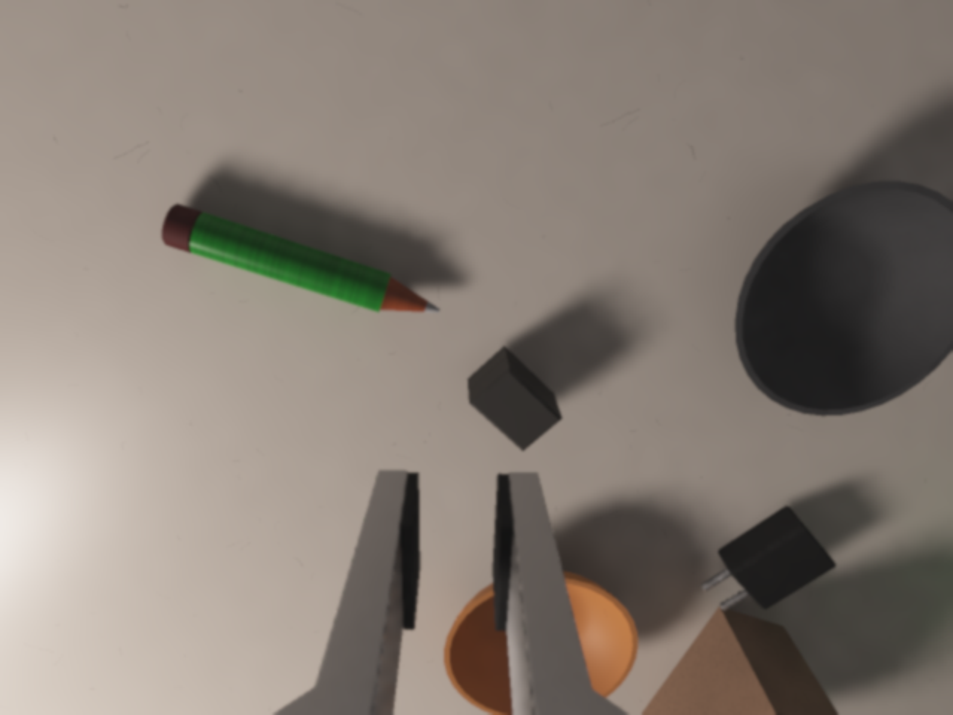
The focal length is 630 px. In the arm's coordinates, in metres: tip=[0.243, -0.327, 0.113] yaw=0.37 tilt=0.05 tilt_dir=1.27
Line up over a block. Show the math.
Block: pixel (512, 398)
Spot straight below the gripper: (450, 265)
Offset right in the image ~ 0.027 m
Offset up in the image ~ -0.051 m
Image right, in the arm's axes = (cos(yaw), sin(yaw)) = (cos(0.37), sin(0.37)) = (0.932, 0.362)
Image up, in the arm's axes = (-sin(yaw), cos(yaw)) = (-0.362, 0.932)
Move = offset right * image right + offset up * image up = 0.027 * (0.932, 0.362) + (-0.051) * (-0.362, 0.932) = (0.044, -0.038) m
Goal = tip + move = (0.243, -0.327) + (0.044, -0.038) = (0.287, -0.365) m
Length of the move = sqrt(0.044**2 + (-0.038)**2) = 0.058 m
Lined up before moving (within 0.02 m)? 0.058 >= 0.02, so no
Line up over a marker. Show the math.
Marker: pixel (288, 261)
Spot straight below the gripper: (450, 265)
Offset right in the image ~ -0.066 m
Offset up in the image ~ 0.005 m
Image right, in the arm's axes = (cos(yaw), sin(yaw)) = (cos(0.37), sin(0.37)) = (0.932, 0.362)
Image up, in the arm's axes = (-sin(yaw), cos(yaw)) = (-0.362, 0.932)
Move = offset right * image right + offset up * image up = -0.066 * (0.932, 0.362) + 0.005 * (-0.362, 0.932) = (-0.063, -0.019) m
Goal = tip + move = (0.243, -0.327) + (-0.063, -0.019) = (0.180, -0.346) m
Length of the move = sqrt((-0.063)**2 + (-0.019)**2) = 0.066 m
Lined up before moving (within 0.02 m)? 0.066 >= 0.02, so no
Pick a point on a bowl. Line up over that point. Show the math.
Bowl: pixel (850, 300)
Spot straight below the gripper: (450, 265)
Offset right in the image ~ 0.181 m
Offset up in the image ~ -0.012 m
Image right, in the arm's axes = (cos(yaw), sin(yaw)) = (cos(0.37), sin(0.37)) = (0.932, 0.362)
Image up, in the arm's axes = (-sin(yaw), cos(yaw)) = (-0.362, 0.932)
Move = offset right * image right + offset up * image up = 0.181 * (0.932, 0.362) + (-0.012) * (-0.362, 0.932) = (0.173, 0.054) m
Goal = tip + move = (0.243, -0.327) + (0.173, 0.054) = (0.416, -0.273) m
Length of the move = sqrt(0.173**2 + 0.054**2) = 0.181 m
Lined up before moving (within 0.02 m)? 0.181 >= 0.02, so no
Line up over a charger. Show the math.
Charger: pixel (772, 560)
Spot straight below the gripper: (450, 265)
Offset right in the image ~ 0.166 m
Offset up in the image ~ -0.147 m
Image right, in the arm's axes = (cos(yaw), sin(yaw)) = (cos(0.37), sin(0.37)) = (0.932, 0.362)
Image up, in the arm's axes = (-sin(yaw), cos(yaw)) = (-0.362, 0.932)
Move = offset right * image right + offset up * image up = 0.166 * (0.932, 0.362) + (-0.147) * (-0.362, 0.932) = (0.208, -0.077) m
Goal = tip + move = (0.243, -0.327) + (0.208, -0.077) = (0.451, -0.404) m
Length of the move = sqrt(0.208**2 + (-0.077)**2) = 0.222 m
Lined up before moving (within 0.02 m)? 0.222 >= 0.02, so no
